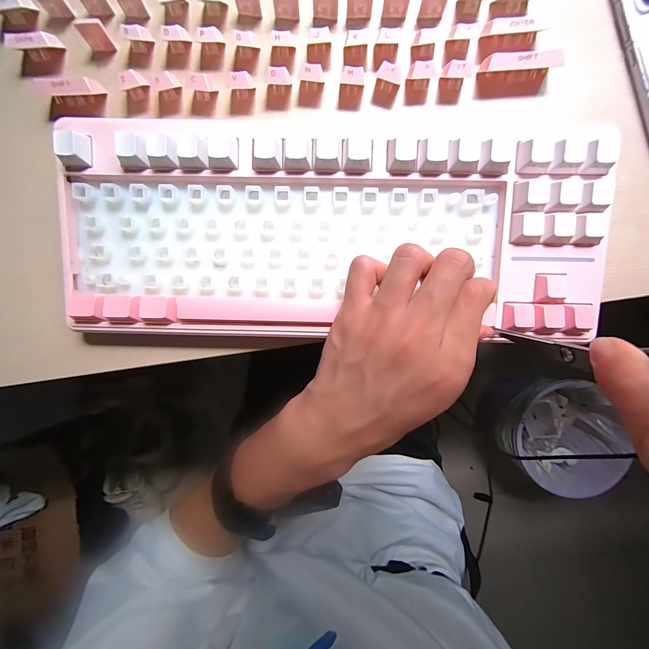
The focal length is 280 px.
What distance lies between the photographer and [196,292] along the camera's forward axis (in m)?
0.195

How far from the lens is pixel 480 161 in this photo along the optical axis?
172 millimetres

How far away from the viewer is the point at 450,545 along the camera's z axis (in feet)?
1.151

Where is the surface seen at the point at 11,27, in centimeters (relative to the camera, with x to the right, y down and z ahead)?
(-22.9, -21.7, 20.7)

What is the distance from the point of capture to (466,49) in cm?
20.2

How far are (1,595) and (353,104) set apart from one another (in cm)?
133.3

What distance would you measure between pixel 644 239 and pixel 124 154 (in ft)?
1.171

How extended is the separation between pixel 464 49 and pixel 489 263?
0.509ft

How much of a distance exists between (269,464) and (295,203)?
0.171 metres

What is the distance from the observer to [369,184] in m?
0.182

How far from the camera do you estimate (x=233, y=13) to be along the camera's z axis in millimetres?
208

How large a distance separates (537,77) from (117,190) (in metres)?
0.298

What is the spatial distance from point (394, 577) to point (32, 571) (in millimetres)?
1044

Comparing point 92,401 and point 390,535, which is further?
point 92,401

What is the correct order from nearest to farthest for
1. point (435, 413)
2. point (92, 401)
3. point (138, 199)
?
point (435, 413) < point (138, 199) < point (92, 401)

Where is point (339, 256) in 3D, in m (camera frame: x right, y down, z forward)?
(0.010, -0.046, 0.192)

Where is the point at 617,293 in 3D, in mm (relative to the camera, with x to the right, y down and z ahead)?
(211, -22, 205)

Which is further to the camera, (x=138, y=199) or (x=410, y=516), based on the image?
(x=410, y=516)

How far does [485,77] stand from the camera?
20.2 centimetres

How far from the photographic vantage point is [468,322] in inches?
5.66

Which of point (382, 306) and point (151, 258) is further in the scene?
point (151, 258)

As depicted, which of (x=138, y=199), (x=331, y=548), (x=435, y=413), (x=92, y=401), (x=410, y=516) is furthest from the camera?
(x=92, y=401)

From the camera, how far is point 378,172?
180mm
